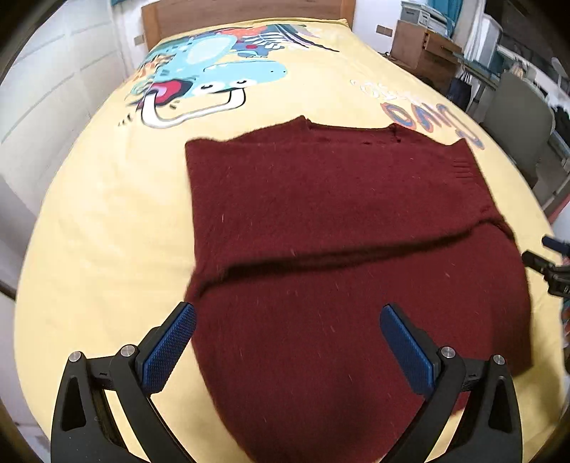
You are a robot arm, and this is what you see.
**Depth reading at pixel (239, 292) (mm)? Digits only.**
175

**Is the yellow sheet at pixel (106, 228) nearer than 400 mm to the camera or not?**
Yes.

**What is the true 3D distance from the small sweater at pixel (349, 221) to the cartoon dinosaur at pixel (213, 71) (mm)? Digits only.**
644

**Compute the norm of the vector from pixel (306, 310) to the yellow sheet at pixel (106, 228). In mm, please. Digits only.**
278

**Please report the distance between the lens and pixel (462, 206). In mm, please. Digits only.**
240

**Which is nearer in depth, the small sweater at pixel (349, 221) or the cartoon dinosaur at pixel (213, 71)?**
small sweater

